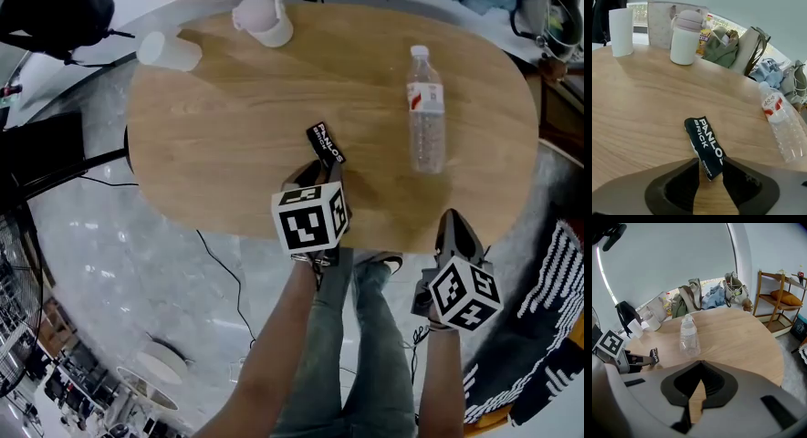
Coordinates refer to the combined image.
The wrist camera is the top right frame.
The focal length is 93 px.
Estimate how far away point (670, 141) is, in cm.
11.5
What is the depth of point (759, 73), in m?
0.460
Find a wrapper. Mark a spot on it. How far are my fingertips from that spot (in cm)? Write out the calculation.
Where the fingertips would meet: at (715, 156), depth ≈ 11.0 cm
Wrapper: at (705, 145), depth ≈ 12.3 cm
Ahead = object depth - fingertip depth = 12.3 - 11.0 = 1.3 cm
Right of the fingertips ≈ -1.3 cm
Down from the fingertips ≈ -1.0 cm
Straight-line distance = sqrt(ahead^2 + right^2 + down^2) = sqrt(1.3^2 + (-1.3)^2 + (-1.0)^2) = 2.1 cm
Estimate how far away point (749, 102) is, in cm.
23.5
